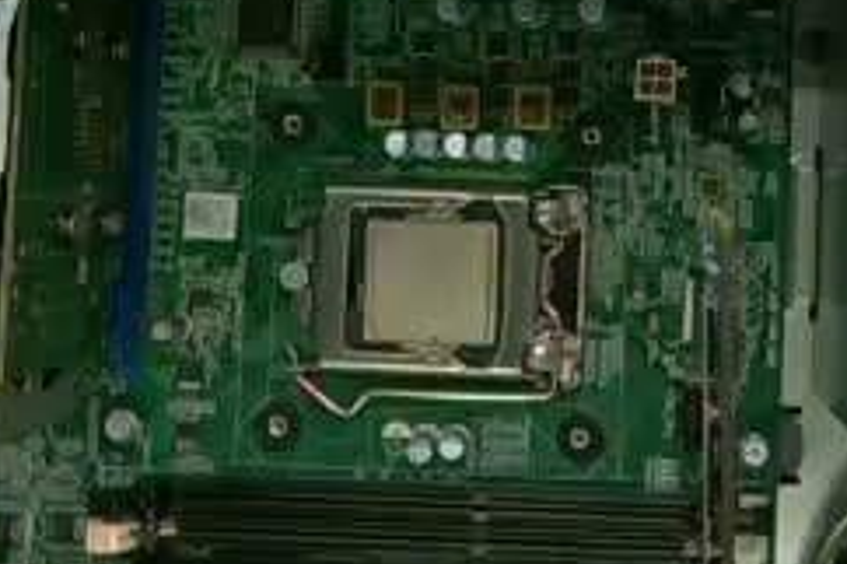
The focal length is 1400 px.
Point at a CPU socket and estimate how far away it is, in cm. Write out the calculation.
Position in the image: (460, 289)
Edges: (320, 279), (582, 289)
Size in pixels = sqrt((582 - 320)^2 + (289 - 279)^2) = 262 px
True size ≈ 6.4 cm
Depth = focal length * true size / size in pixels = 1400 * 6.4 / 262 = 34.2 cm
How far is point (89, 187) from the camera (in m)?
0.311
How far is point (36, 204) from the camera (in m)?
0.285
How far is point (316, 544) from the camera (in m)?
0.338
